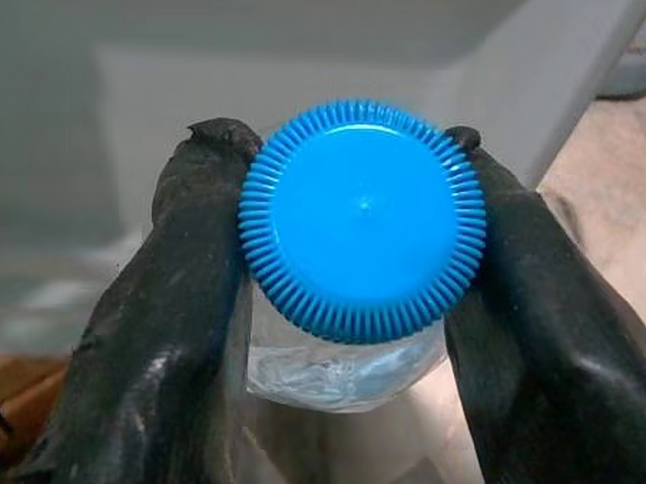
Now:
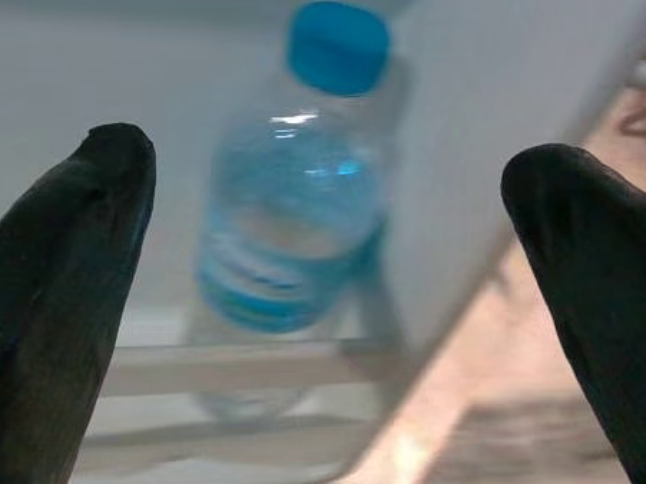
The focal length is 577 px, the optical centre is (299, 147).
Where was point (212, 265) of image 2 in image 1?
hidden
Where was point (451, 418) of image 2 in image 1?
hidden
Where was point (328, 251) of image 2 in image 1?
hidden
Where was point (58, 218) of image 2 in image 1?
on the gripper
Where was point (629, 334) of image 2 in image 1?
on the gripper
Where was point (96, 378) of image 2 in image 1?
on the gripper
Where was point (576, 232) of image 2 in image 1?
on the gripper
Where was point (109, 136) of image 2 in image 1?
on the gripper
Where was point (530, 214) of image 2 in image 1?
on the gripper
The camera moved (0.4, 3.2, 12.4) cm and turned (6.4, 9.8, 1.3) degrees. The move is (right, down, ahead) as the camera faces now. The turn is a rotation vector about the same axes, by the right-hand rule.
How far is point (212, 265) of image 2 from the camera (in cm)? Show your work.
Match in image 1: hidden, so can't triangulate
Estimated depth ~ 19.1 cm
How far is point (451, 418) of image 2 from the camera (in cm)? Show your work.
Match in image 1: hidden, so can't triangulate
Estimated depth ~ 66.6 cm
